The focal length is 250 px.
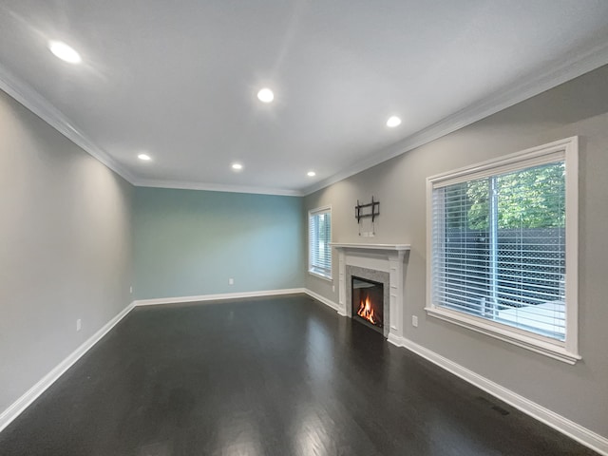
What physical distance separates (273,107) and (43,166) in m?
2.17

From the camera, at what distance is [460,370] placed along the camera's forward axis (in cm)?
250

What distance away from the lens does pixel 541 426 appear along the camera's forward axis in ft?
6.05

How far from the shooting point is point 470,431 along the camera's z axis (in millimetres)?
1799

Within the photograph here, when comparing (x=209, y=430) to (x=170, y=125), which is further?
(x=170, y=125)

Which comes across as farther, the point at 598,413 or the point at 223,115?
the point at 223,115

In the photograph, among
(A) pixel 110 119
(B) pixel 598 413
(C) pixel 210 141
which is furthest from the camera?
(C) pixel 210 141

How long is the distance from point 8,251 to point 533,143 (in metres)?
4.12

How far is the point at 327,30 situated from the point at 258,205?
478 cm

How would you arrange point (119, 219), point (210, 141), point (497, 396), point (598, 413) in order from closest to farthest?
point (598, 413) → point (497, 396) → point (210, 141) → point (119, 219)

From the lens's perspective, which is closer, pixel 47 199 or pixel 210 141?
pixel 47 199

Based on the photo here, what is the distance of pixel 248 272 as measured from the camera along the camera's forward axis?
5910 millimetres

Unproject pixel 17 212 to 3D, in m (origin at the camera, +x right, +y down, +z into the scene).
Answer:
(-2.27, -0.12, 2.00)

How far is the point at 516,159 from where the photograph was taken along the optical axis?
208 centimetres

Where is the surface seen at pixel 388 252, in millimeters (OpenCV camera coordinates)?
(1147, 331, 3434)

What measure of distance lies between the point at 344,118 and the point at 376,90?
52 cm

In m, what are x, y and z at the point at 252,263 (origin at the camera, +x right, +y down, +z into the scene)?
(-1.22, 0.84, 5.95)

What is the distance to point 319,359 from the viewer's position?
113 inches

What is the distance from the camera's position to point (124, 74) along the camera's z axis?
6.09ft

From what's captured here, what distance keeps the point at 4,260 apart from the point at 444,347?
12.9ft

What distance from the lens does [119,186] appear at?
4.29m

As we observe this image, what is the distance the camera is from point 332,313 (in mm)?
4645

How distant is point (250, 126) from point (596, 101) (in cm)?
276
